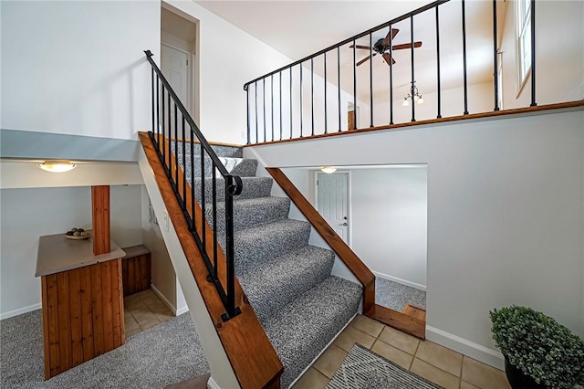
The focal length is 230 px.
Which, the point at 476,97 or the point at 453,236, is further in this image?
the point at 476,97

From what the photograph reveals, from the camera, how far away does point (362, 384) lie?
48.0 inches

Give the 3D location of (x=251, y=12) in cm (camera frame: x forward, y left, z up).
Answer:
(315, 56, 249)

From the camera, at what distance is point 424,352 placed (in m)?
1.44

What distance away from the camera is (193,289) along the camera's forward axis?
4.23ft

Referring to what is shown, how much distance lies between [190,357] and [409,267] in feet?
11.9

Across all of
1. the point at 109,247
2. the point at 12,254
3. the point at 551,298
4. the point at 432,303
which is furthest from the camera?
the point at 12,254

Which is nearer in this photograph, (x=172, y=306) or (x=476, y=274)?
(x=476, y=274)

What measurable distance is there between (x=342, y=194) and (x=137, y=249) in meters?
3.96

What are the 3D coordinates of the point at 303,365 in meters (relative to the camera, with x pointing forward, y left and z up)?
(1.27, -0.06, -0.95)

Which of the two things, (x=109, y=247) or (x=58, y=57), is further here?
(x=109, y=247)

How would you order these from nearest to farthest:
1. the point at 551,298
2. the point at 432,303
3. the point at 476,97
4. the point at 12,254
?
the point at 551,298
the point at 432,303
the point at 12,254
the point at 476,97

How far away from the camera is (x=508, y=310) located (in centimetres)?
115

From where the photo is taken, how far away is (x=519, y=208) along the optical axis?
123 cm

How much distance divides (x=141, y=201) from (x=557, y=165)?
532cm

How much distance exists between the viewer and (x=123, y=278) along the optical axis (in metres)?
3.66

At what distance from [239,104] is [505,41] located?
370 centimetres

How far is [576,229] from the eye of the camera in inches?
43.3

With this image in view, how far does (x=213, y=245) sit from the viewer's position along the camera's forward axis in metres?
1.39

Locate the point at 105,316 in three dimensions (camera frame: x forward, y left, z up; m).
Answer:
(2.42, 1.96, -1.28)

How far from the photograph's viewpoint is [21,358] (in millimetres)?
2330

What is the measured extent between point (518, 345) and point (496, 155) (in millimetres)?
933

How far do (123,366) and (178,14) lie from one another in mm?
4015
